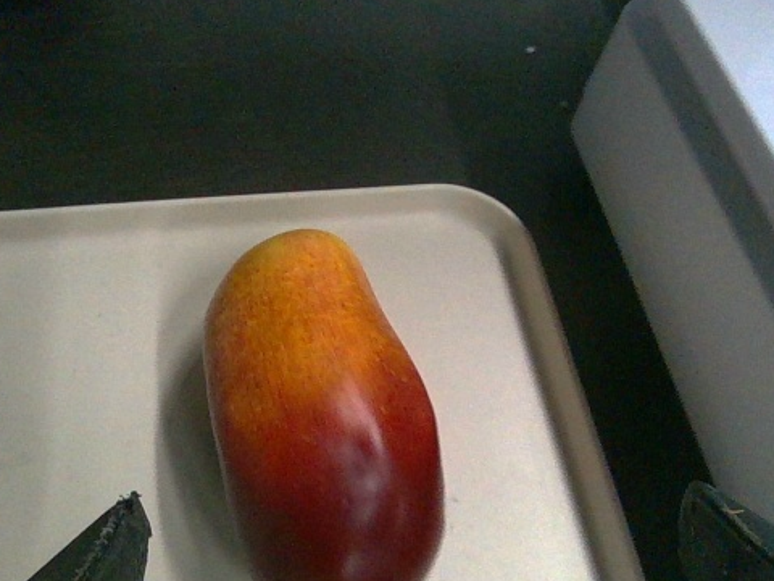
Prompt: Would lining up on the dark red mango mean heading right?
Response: no

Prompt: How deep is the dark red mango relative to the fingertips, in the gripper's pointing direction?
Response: 5.1 centimeters

